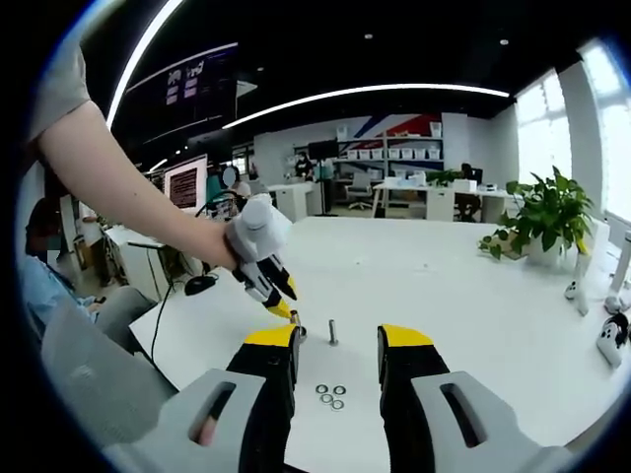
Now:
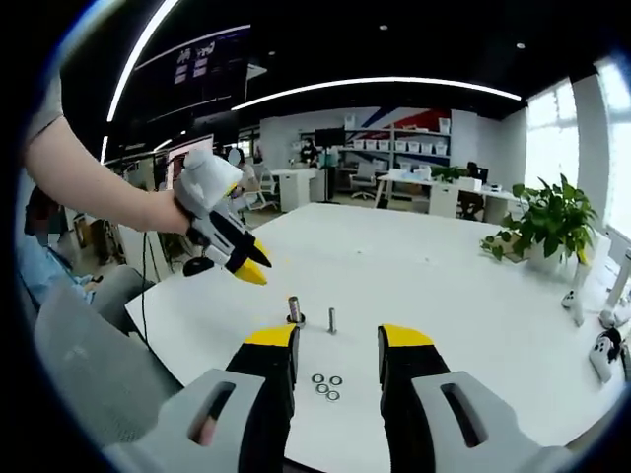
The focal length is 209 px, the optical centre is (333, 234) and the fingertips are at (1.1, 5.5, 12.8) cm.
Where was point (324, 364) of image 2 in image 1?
[327, 374]
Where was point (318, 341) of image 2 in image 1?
[320, 352]
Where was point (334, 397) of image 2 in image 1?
[338, 406]
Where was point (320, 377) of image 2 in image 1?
[324, 388]
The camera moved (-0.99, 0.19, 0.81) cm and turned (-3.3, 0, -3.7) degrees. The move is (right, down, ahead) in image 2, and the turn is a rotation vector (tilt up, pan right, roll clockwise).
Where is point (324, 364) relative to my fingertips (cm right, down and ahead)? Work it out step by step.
Match in image 1: (327, 374)
Lens distortion: too large to triangulate
Estimated depth: about 29.1 cm
Right of the camera: about -1.4 cm
Down from the camera: about 21.0 cm
Offset = (right, down, depth) - fingertips = (-1.4, 21.0, 29.1) - (1.1, 5.5, 12.8) = (-2.5, 15.5, 16.3) cm
Would closing now pinch that exact spot? no
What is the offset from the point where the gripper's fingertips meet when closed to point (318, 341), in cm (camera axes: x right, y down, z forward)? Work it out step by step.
Match in image 1: (320, 352)
Lens distortion: too large to triangulate
Estimated depth: about 33.9 cm
Right of the camera: about -2.6 cm
Down from the camera: about 19.2 cm
Offset = (right, down, depth) - fingertips = (-2.6, 19.2, 33.9) - (1.1, 5.5, 12.8) = (-3.7, 13.7, 21.1) cm
Would closing now pinch that exact spot? no
